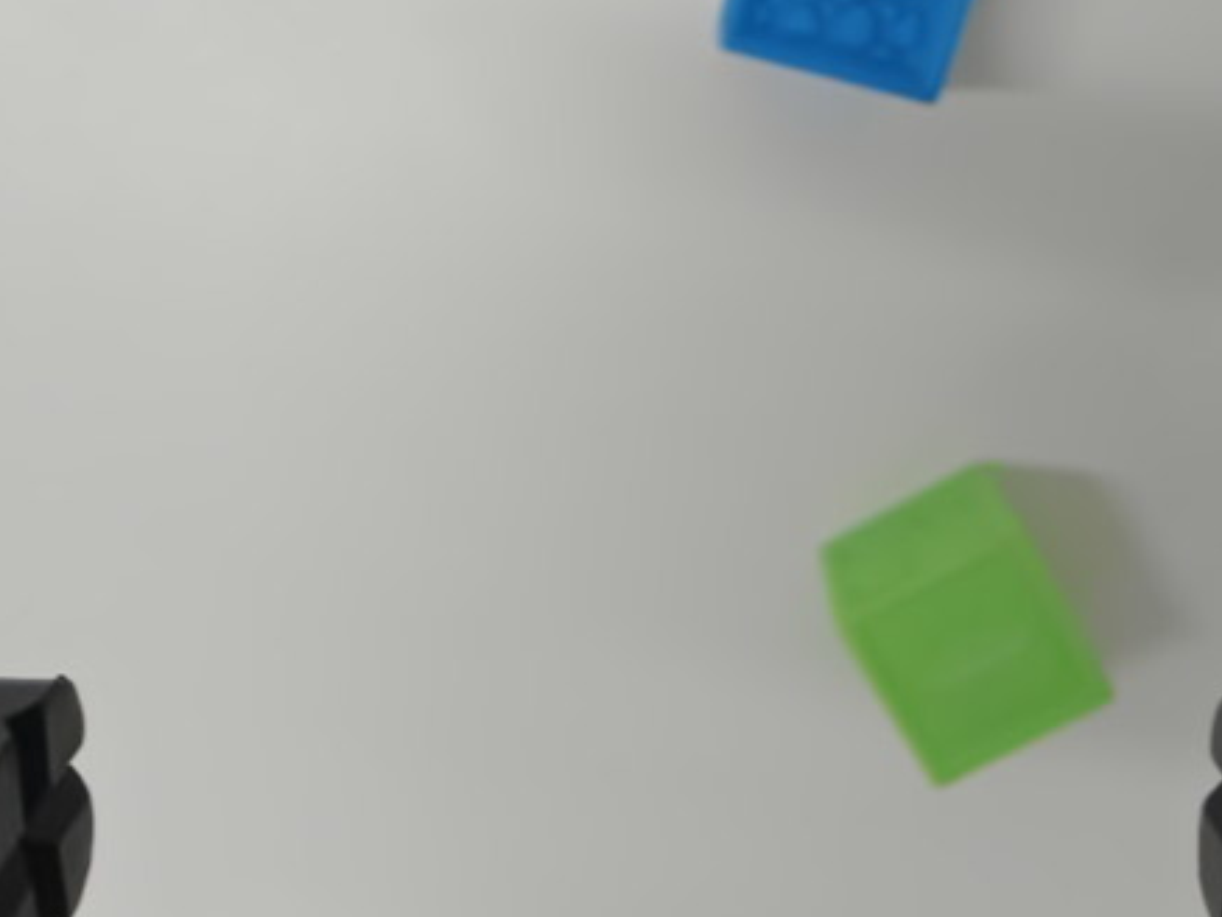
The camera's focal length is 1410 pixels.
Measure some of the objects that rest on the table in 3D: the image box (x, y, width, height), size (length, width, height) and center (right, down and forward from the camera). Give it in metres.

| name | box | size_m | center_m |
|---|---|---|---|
| green block | [822, 467, 291, 319] | [0.058, 0.054, 0.054] | [0.095, 0.041, 0.389] |

